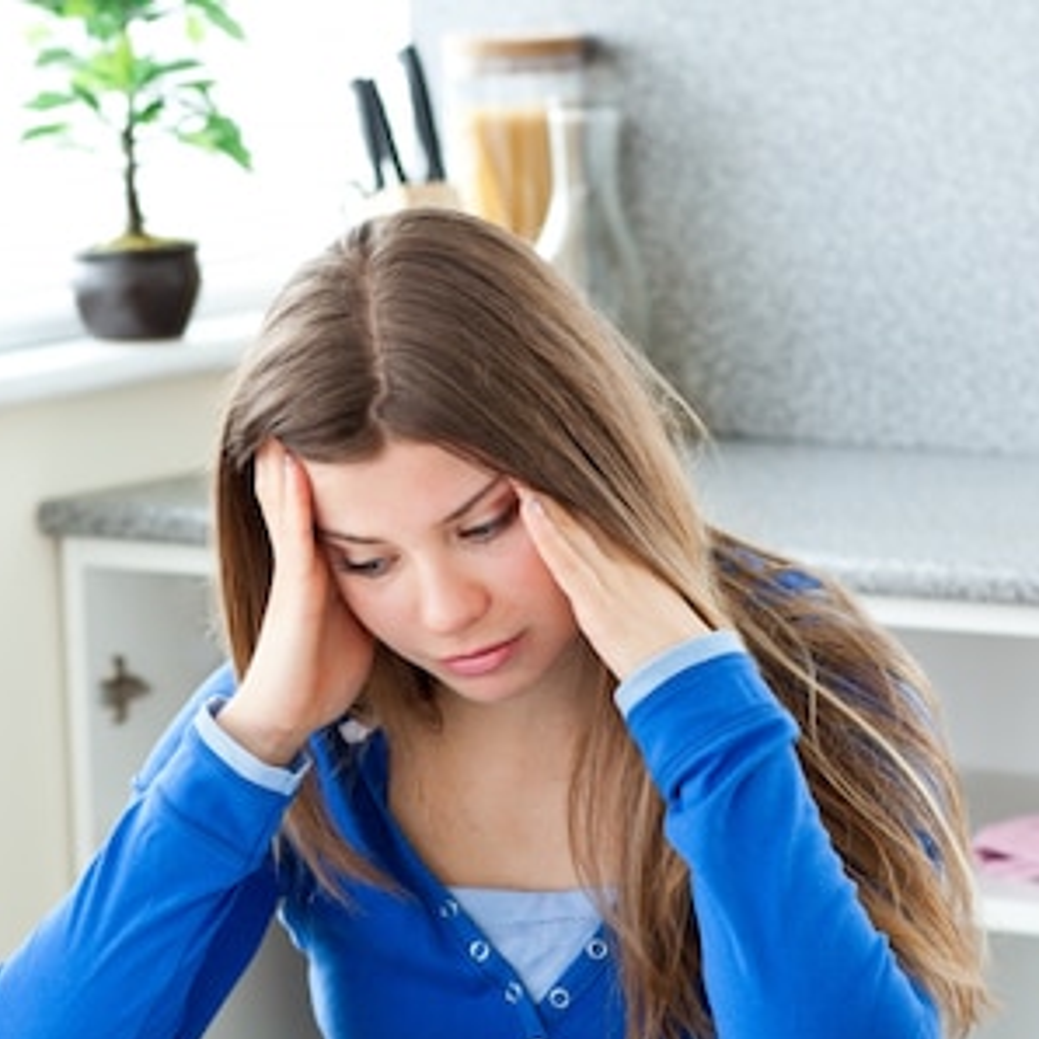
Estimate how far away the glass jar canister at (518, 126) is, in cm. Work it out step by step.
Edge pixels: (527, 35), (529, 242)
Physical span ≈ 19.0 cm
Apparent span = √((529 − 527)² + (242 − 35)²) = 207 px
Focal length ≈ 5600 px
Distance = focal length × physical span ÷ apparent span = 5600 × 19.0 ÷ 207 = 514.0 cm
